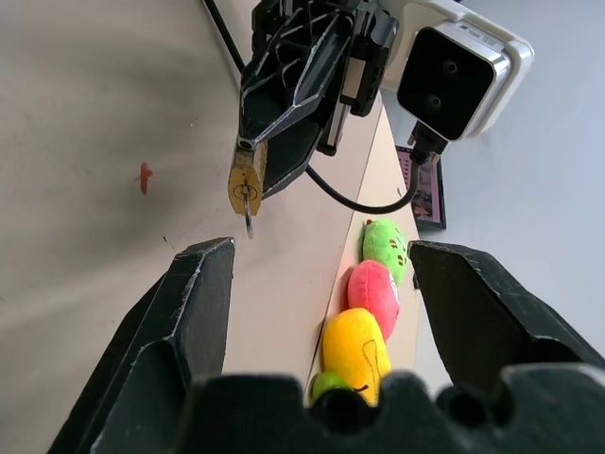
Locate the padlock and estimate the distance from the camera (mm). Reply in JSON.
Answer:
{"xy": [246, 181], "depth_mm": 114}

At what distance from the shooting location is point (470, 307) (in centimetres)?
7.5

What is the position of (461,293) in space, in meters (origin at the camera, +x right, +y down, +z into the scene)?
(0.035, 0.014, 0.078)

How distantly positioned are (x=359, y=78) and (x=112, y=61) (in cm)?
11.9

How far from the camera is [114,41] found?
181mm

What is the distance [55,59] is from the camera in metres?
0.154

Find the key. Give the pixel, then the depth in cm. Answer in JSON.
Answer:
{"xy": [250, 215], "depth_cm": 12.2}

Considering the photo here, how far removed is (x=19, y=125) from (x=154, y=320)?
12.4 centimetres

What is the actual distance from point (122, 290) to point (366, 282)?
25.2 centimetres

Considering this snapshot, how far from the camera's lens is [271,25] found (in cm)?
15.4

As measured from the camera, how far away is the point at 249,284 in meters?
0.249

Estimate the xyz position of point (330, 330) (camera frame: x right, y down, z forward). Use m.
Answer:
(0.027, 0.088, 0.312)

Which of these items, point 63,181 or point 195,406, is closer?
point 195,406

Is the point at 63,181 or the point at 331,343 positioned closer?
the point at 63,181

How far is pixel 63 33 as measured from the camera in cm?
15.9

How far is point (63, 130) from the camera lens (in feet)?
0.506

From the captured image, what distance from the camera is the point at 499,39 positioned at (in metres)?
0.152

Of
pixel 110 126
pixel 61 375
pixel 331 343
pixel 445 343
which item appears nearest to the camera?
pixel 445 343
